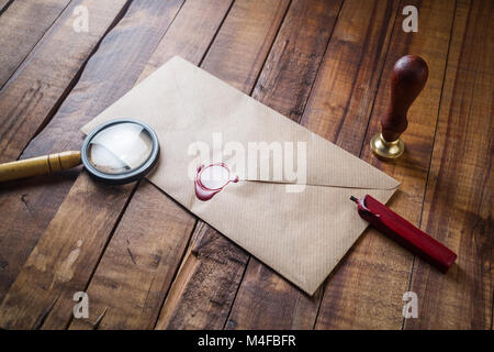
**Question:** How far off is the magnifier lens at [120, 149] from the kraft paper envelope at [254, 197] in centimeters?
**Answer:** I'd say 11.1 cm.

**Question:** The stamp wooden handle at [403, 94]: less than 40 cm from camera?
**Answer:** no

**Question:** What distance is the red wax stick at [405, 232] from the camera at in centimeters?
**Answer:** Maybe 48.5 cm.

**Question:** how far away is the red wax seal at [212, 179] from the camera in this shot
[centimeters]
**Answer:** 52.1 cm, roughly.

